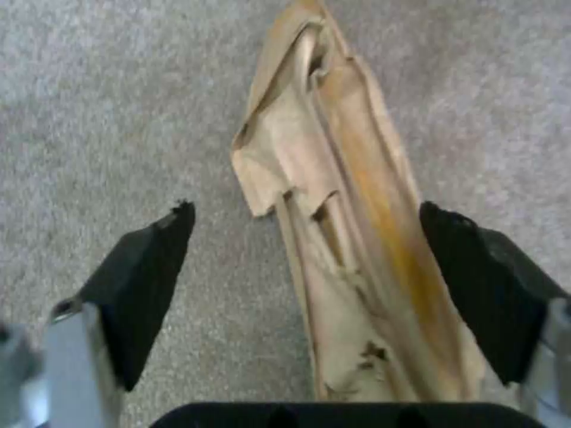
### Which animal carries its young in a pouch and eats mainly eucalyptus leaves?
The koala carries its young in a pouch and eats mainly eucalyptus leaves.

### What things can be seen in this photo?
A crumpled brown paper item lies on a grey speckled surface, with parts of a black and silver gripper at the edges.

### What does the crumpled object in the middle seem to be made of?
Brown paper

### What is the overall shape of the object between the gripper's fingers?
It is long and narrow, with creases running along it and a tapered far end.

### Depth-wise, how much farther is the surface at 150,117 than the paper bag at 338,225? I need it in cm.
4.0

